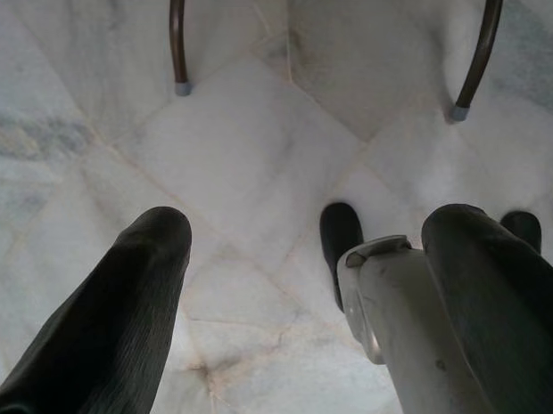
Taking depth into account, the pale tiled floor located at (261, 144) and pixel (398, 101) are 23.2 cm apart.
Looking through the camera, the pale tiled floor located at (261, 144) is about 60.4 cm away.
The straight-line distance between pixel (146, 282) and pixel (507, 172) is 64.8 cm.
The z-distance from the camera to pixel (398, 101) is 58.3 cm.
